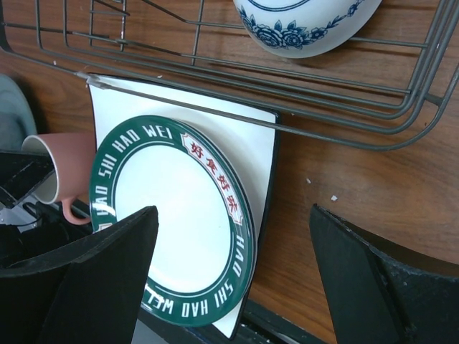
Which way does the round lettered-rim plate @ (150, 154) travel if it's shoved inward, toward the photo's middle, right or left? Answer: right
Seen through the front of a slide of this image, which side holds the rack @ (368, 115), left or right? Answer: right
